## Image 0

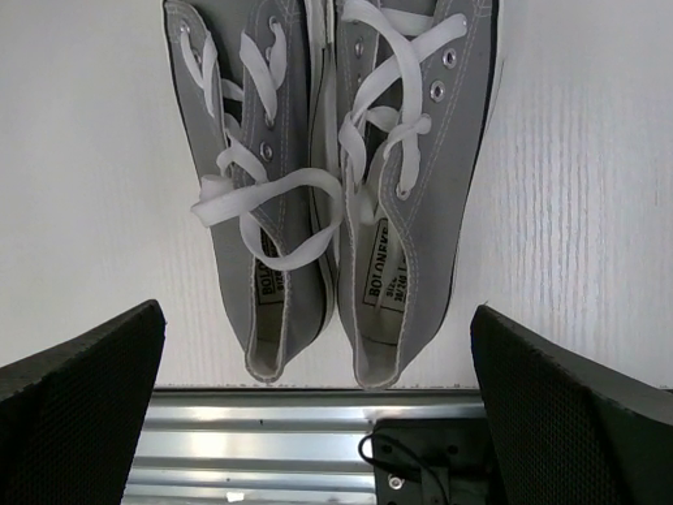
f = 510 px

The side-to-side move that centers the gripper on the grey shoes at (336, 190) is 0.8 cm right.
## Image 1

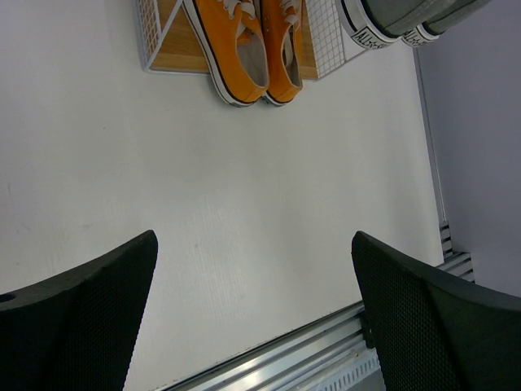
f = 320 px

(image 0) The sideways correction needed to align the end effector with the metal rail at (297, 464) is 1.6 cm left.
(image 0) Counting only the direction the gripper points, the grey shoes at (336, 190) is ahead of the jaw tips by 9.2 cm.
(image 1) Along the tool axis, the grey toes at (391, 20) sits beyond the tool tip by 17.6 cm.
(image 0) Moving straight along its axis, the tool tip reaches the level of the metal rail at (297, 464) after 2.9 cm.
